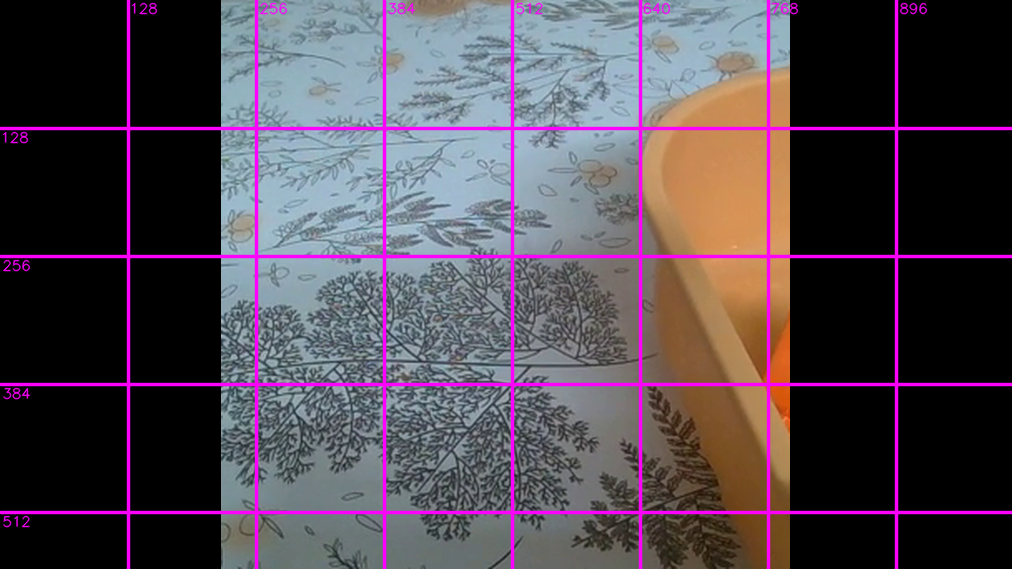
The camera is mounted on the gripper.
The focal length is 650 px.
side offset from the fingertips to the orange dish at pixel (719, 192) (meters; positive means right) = 0.072
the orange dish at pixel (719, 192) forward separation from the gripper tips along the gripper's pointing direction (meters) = 0.124
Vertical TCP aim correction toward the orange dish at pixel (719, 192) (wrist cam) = up
